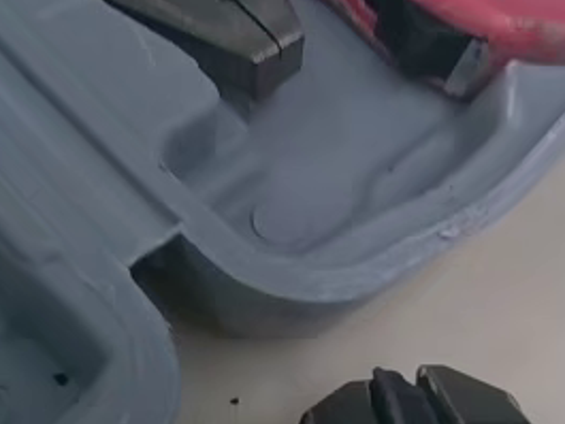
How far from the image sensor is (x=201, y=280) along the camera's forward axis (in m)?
0.098

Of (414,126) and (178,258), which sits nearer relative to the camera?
(178,258)

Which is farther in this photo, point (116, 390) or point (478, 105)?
point (478, 105)

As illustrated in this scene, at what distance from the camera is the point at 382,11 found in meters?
0.128

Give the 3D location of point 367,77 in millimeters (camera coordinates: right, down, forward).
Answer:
(13, -20, 130)

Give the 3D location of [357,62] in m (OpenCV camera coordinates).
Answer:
(0.012, -0.023, 0.132)

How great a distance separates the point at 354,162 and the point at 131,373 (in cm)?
5.1

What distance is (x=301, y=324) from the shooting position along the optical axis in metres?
0.101

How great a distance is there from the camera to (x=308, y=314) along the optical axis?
0.096 meters

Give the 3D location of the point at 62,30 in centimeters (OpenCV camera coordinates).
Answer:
(-2.7, -2.2, 11.0)

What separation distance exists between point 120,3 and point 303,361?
5.5 cm

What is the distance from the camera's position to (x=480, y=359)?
0.367 ft

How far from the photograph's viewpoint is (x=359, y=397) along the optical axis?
0.283 ft

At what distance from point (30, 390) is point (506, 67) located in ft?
0.249

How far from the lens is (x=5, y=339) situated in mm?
96

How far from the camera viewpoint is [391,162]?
121 millimetres

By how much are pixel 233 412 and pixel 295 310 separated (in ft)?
0.057

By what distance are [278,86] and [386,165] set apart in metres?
0.020

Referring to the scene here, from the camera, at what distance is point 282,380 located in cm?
10.6

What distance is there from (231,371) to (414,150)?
4.2cm
